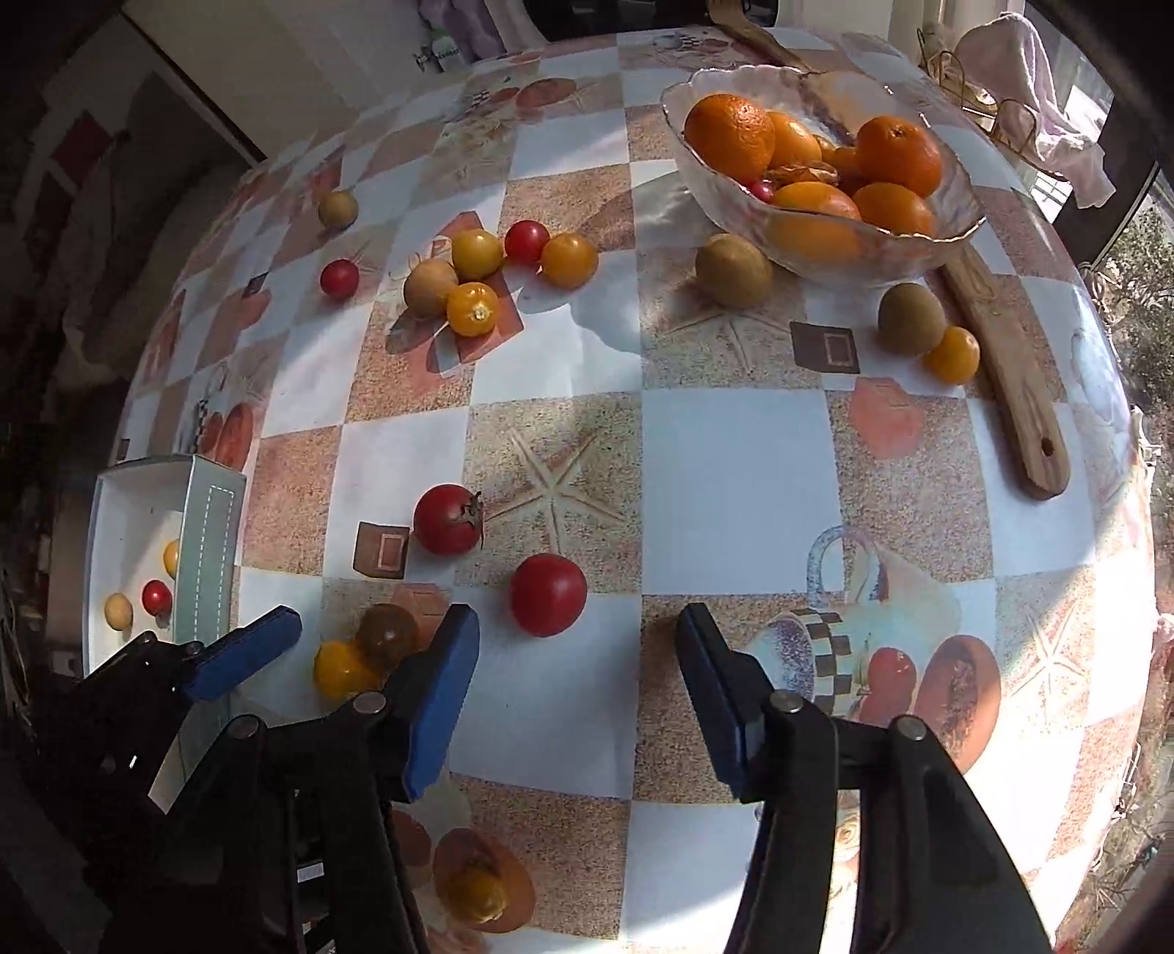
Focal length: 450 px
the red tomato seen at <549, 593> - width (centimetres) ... 2.2
